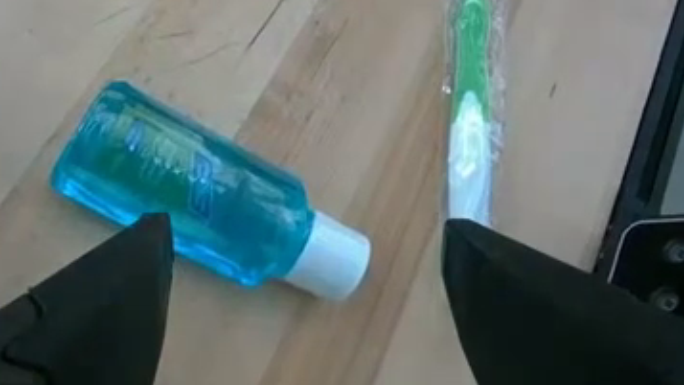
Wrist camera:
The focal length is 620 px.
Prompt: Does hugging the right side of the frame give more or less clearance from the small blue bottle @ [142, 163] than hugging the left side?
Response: more

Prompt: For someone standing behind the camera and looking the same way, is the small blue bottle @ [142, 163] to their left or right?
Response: left

